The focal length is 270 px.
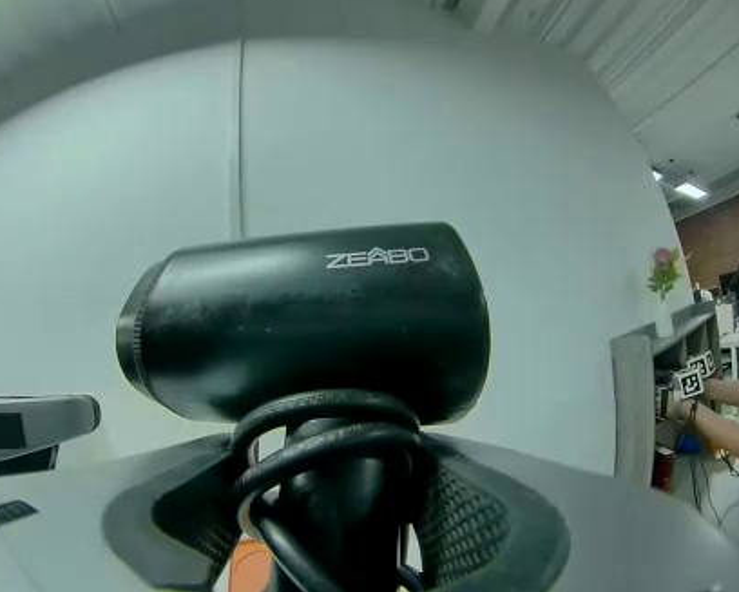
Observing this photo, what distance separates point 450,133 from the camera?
2.384 ft

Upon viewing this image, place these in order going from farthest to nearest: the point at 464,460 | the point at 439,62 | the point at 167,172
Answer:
the point at 439,62 → the point at 167,172 → the point at 464,460

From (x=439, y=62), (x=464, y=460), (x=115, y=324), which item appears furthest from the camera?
(x=439, y=62)

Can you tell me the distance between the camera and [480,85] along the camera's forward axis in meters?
0.823

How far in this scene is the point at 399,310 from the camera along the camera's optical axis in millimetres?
85

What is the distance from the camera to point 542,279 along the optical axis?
69.2cm

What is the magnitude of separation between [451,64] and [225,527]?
4.096 ft

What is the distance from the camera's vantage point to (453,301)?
86 mm

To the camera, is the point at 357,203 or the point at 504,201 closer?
the point at 357,203

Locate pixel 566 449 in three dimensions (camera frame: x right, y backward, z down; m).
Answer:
(0.549, -0.621, 0.415)

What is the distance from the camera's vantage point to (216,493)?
0.221ft

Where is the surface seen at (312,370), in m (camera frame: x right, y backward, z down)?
(-0.018, -0.083, 0.024)

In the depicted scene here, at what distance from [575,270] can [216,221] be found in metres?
0.976

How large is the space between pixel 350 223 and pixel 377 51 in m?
0.697

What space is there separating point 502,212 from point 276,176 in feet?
1.948

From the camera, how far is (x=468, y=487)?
66 millimetres

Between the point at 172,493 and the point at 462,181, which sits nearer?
the point at 172,493

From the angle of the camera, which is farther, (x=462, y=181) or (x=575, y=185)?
(x=575, y=185)

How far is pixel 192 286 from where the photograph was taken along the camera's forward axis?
0.286ft

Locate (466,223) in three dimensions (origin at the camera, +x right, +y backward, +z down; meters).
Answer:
(0.245, -0.668, -0.181)

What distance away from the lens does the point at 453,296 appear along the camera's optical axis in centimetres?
8.7

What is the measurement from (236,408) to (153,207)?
26.23 inches

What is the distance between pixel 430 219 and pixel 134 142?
32.16 inches
